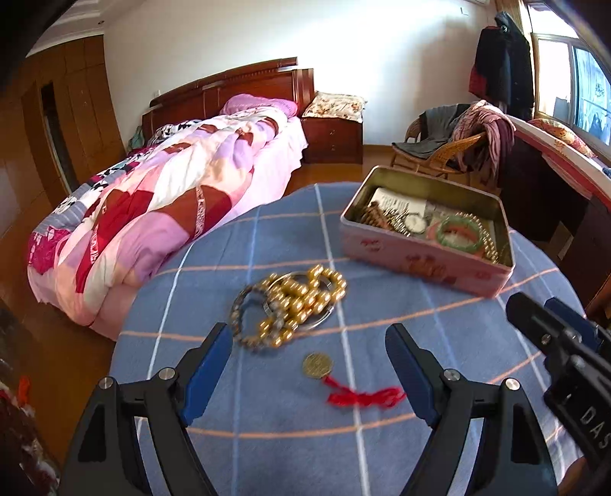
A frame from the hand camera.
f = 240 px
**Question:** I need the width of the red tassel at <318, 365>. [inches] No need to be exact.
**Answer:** approximately 1 inch

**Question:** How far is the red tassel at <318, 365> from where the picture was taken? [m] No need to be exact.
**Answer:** approximately 0.18 meters

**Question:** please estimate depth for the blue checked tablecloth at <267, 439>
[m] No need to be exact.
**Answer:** approximately 0.14 meters

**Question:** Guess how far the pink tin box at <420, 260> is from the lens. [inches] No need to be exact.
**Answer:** approximately 9 inches

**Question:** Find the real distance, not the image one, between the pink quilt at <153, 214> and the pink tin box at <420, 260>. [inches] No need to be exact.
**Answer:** approximately 22 inches

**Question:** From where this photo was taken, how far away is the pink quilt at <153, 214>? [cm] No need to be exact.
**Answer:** approximately 48 centimeters

